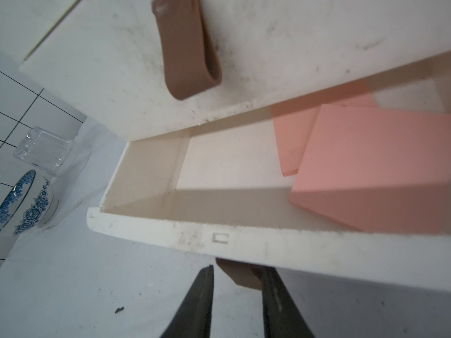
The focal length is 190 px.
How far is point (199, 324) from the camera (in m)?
0.07
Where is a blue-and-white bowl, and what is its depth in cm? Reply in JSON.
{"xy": [27, 208], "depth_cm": 32.4}
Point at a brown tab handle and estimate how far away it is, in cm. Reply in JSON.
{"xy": [192, 69], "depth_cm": 7.1}
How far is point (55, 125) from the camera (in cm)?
51.9
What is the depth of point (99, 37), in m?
0.09
